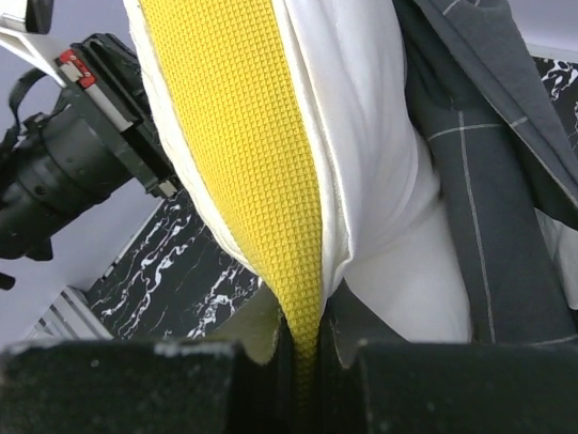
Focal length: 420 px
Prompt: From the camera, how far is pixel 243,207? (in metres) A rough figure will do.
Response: Approximately 0.10 m.

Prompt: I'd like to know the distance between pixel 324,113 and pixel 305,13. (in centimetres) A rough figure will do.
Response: Approximately 3 cm.

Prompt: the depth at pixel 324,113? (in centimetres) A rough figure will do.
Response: Approximately 10 cm.

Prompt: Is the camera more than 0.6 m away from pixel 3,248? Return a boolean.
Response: False

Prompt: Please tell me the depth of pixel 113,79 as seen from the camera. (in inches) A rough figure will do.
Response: Approximately 9 in.

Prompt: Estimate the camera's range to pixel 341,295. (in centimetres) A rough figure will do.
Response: Approximately 10 cm.

